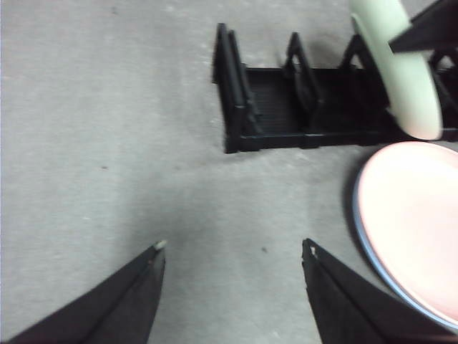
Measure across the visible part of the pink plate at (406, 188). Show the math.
Real span ≈ 17.4 cm
Edge pixels: (405, 142), (405, 299)
Span in pixels = 299 - 142 = 157 px
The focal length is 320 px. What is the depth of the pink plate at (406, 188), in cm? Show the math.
Distance from the camera = focal length * real span / span in pixels = 320 * 17.4 / 157 = 35.5 cm
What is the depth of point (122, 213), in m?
0.314
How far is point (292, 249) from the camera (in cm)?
32.6
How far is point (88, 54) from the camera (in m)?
0.407
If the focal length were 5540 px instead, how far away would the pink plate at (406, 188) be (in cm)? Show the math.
Distance from the camera = focal length * real span / span in pixels = 5540 * 17.4 / 157 = 614.0 cm
